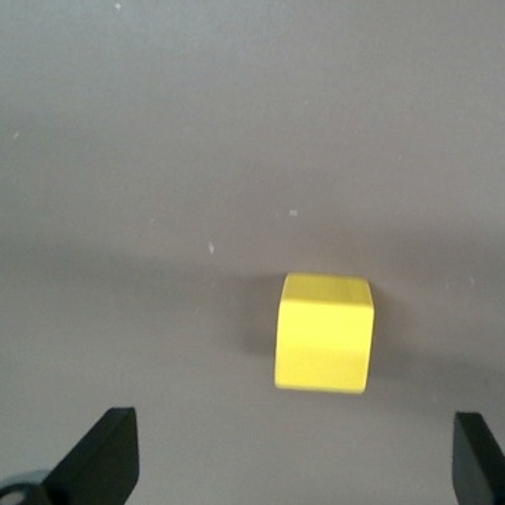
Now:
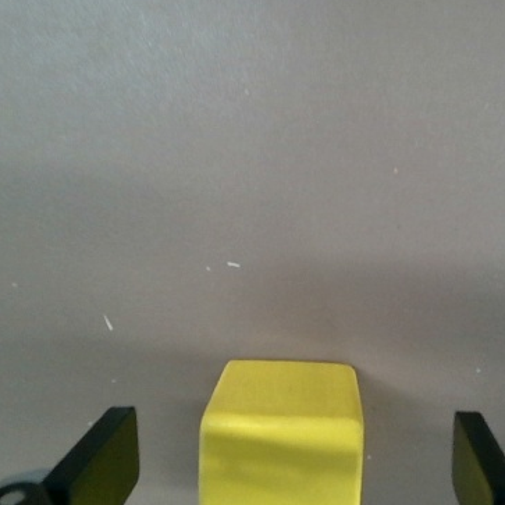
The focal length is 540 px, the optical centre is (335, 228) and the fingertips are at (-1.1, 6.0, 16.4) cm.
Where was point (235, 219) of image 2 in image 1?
[295, 182]
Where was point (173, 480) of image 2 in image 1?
[249, 349]
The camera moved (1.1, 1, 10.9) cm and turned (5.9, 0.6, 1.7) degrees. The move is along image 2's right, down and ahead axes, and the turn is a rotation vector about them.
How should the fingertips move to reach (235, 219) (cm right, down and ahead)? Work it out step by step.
Same point in image 1: (295, 182)
Lens distortion: small
Without the rotation = (295, 182) rotated by (-5.9, -0.6, -1.7) degrees = (289, 239)
Disparity in x = 289 - 235 = 54 px
Pixels from centre = 289 - 335 = -46 px
Depth = (focal length × move right - pixels from centre × move ahead) / disparity = (540 × 1.1 - (-46) × 10.9) / 54 = (594 - (-501.4)) / 54 = 1095.4 / 54 = 20.3 cm
Right of the camera = (x - centre x) × depth / focal length = (235 - 335) × 20.3 / 540 = -3.8 cm
Down from the camera = (y - centre y) × depth / focal length = (219 - 228) × 20.3 / 540 = -0.3 cm
From the fingertips = (right, down, depth) - fingertips = (-3.8, -0.3, 20.3) - (-1.1, 6.0, 16.4) = (-2.7, -6.3, 3.9) cm
If I closed now, would that point be between the fingertips? no
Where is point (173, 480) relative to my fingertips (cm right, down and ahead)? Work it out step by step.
Same point in image 1: (249, 349)
Lens distortion: small
Without the rotation = (249, 349) rotated by (-5.9, -0.6, -1.7) degrees = (245, 412)
Disparity in x = 245 - 173 = 72 px
Pixels from centre = 245 - 335 = -90 px
Depth = (focal length × move right - pixels from centre × move ahead) / disparity = (540 × 1.1 - (-90) × 10.9) / 72 = (594 - (-981)) / 72 = 1575 / 72 = 21.9 cm
Right of the camera ≈ -6.7 cm
Down from the camera ≈ 10.3 cm
From the fingertips = (right, down, depth) - fingertips = (-6.7, 10.3, 21.9) - (-1.1, 6.0, 16.4) = (-5.6, 4.3, 5.5) cm
If I closed now, would that point be between the fingertips? no
